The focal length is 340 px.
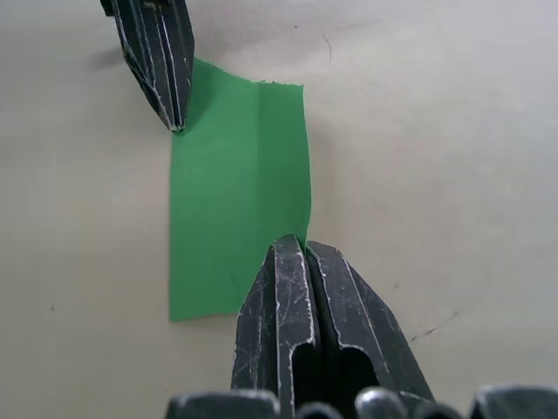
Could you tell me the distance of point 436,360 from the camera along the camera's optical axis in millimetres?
107

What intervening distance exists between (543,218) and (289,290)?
112 millimetres

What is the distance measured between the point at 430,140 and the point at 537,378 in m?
0.091

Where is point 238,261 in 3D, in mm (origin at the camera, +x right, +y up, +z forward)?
(-14, -19, 119)

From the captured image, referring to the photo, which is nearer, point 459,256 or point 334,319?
point 334,319

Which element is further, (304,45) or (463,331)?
(304,45)

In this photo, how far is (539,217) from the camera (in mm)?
126

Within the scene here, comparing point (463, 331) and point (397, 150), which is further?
point (397, 150)

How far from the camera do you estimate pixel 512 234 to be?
0.124 metres

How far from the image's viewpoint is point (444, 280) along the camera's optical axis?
0.118 m

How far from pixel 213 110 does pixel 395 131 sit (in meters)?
0.080

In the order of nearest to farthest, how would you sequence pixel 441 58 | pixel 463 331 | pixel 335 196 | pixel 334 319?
pixel 334 319 < pixel 463 331 < pixel 335 196 < pixel 441 58

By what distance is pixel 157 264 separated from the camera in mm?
126

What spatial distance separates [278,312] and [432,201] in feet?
0.303

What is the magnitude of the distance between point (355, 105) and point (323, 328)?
0.117 metres

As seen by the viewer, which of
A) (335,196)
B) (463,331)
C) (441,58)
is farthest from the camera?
(441,58)

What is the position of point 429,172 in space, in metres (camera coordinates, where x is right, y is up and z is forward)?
(0.060, 0.014, 0.137)

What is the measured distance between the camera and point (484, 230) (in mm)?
125

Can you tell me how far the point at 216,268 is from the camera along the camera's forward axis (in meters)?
0.121

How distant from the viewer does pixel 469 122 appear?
14.7 centimetres

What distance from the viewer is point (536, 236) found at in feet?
0.402

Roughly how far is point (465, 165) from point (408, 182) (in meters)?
0.025

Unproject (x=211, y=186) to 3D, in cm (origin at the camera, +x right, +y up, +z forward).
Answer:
(-2.7, 0.8, 13.3)
